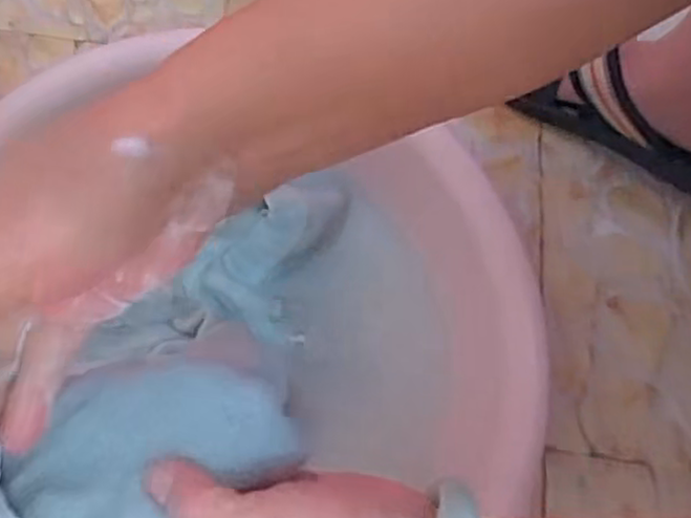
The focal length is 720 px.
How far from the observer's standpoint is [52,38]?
0.616 meters

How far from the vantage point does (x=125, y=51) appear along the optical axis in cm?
45.7

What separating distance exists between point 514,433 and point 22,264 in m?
0.362

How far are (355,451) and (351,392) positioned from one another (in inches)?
1.44

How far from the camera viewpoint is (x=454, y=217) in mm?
512

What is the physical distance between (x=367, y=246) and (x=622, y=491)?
10.55 inches

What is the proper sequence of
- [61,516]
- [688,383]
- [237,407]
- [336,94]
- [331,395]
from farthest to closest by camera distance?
[688,383] → [331,395] → [237,407] → [61,516] → [336,94]

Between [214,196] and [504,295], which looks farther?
[504,295]

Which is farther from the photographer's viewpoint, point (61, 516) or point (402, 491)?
point (402, 491)

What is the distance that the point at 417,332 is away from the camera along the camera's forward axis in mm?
511

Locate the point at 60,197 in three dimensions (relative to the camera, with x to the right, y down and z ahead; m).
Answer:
(-0.081, -0.017, 0.197)

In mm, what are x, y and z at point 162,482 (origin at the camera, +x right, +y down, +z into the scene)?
(-73, 87, 290)

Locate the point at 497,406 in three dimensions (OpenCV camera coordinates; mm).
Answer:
(93, 91, 493)

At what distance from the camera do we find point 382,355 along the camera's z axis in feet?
1.664

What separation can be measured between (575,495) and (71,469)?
1.358 ft

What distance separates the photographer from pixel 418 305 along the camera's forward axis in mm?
513

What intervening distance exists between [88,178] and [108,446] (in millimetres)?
139

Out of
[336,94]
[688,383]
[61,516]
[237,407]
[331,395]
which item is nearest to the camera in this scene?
[336,94]

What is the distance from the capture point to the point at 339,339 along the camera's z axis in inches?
20.03

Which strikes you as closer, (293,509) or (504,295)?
(293,509)

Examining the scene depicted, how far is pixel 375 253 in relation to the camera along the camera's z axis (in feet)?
1.685

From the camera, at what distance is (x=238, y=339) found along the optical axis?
50.0 centimetres

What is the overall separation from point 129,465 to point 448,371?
0.258m
